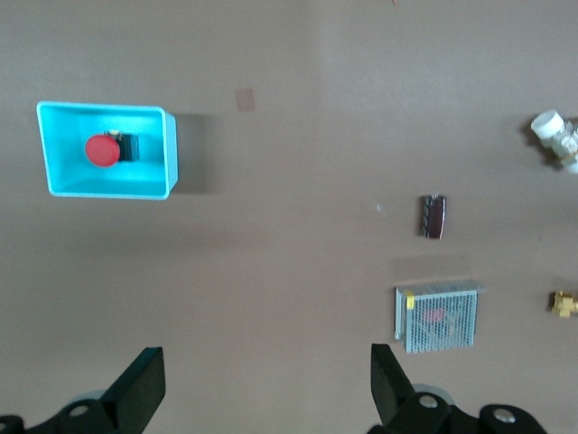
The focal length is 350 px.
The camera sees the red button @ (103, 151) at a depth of 40 centimeters.
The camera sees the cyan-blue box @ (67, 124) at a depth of 44 centimeters.
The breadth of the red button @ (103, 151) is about 4 centimeters.
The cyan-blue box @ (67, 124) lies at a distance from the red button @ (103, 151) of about 9 centimeters.
